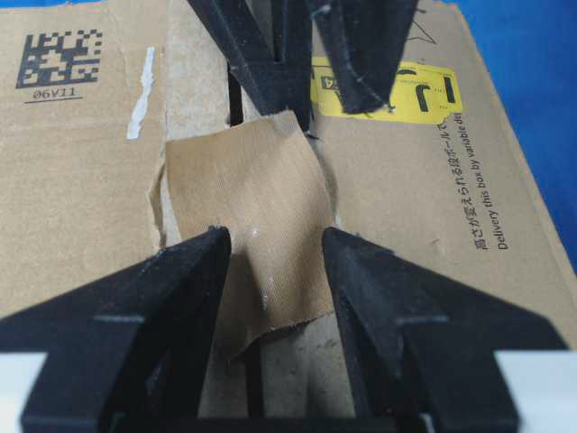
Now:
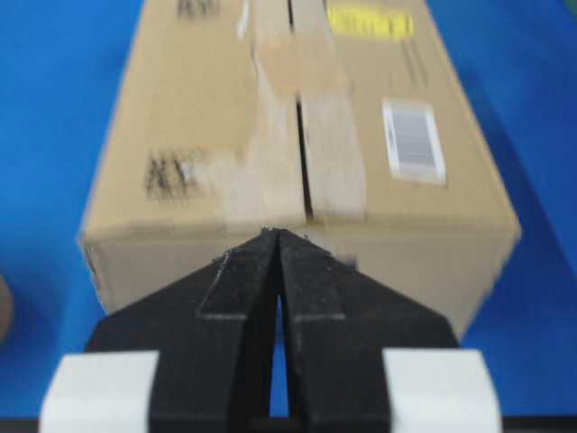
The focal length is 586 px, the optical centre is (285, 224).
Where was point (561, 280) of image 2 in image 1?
out of view
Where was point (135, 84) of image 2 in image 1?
out of view
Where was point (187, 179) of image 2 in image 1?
out of view
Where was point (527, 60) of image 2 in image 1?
out of view
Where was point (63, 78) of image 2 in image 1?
out of view
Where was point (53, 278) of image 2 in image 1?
out of view
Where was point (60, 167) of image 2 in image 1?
out of view
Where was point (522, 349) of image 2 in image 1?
out of view
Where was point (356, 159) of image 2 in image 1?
out of view
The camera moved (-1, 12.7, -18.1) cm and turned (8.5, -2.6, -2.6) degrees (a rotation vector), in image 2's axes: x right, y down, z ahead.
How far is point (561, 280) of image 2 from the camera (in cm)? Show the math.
Match in image 1: out of view, so can't triangulate
Depth by eye ≈ 40.1 cm
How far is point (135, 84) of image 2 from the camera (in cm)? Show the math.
Match in image 1: out of view, so can't triangulate
Depth by eye ≈ 35.5 cm
